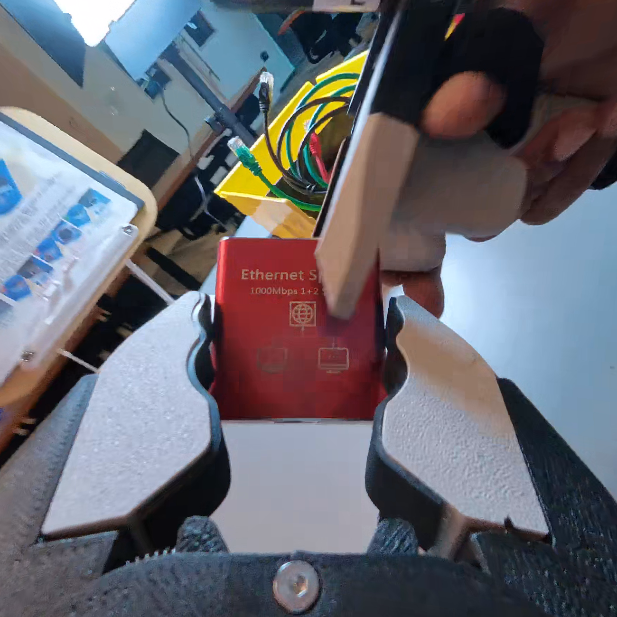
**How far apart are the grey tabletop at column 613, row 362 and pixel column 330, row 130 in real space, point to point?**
~37.6 cm.

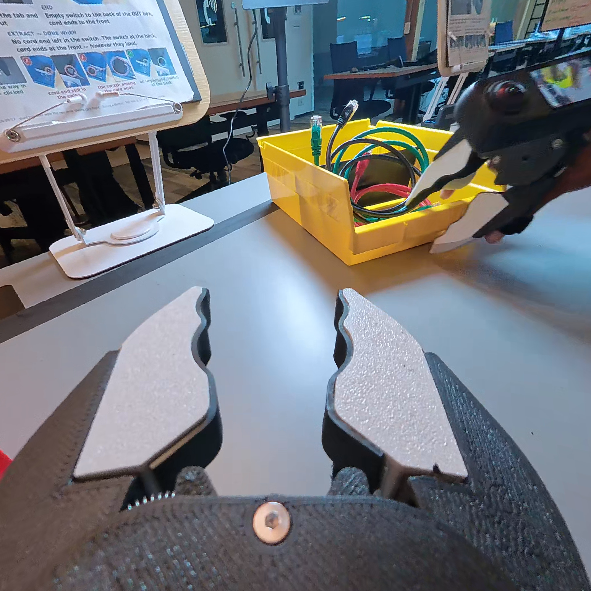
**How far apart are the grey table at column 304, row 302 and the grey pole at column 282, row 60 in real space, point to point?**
~65.1 cm.

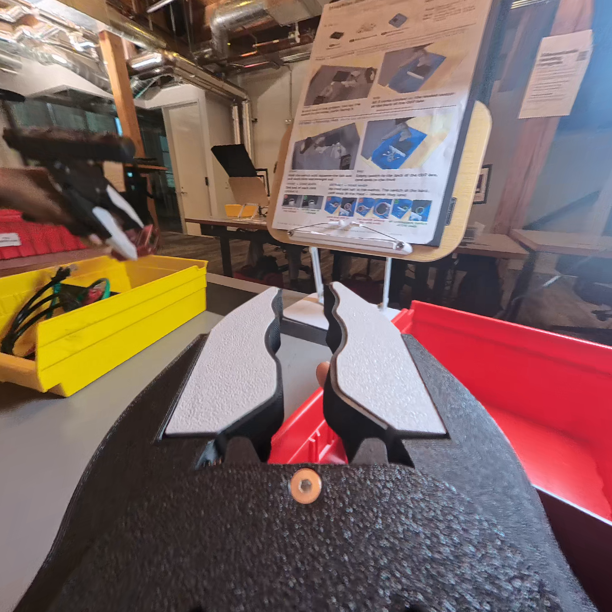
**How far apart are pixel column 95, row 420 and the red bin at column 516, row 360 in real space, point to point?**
~46.0 cm.

